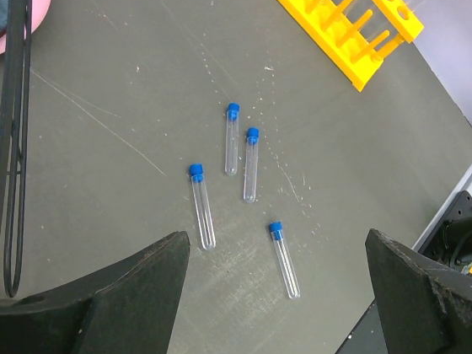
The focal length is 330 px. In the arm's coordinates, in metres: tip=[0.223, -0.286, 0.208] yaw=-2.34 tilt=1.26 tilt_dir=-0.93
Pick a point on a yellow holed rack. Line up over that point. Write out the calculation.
Yellow holed rack: pixel (323, 18)
Spot straight below the gripper: (186, 280)
Gap right in the picture ≈ 0.154 m
Gap up in the picture ≈ 0.379 m
Picture right, in the arm's axes = (cos(yaw), sin(yaw)) = (cos(-2.34), sin(-2.34)) = (-0.696, -0.718)
Picture up, in the arm's axes = (-sin(yaw), cos(yaw)) = (0.718, -0.696)
Move = gap right × picture right + gap up × picture up = 0.154 × (-0.696, -0.718) + 0.379 × (0.718, -0.696) = (0.165, -0.374) m
Goal = tip + move = (0.223, -0.286) + (0.165, -0.374) = (0.388, -0.660) m
Length of the move = √(0.165² + (-0.374)²) = 0.409 m
Already lined up (within 0.02 m)? 0.409 ≥ 0.02, so no
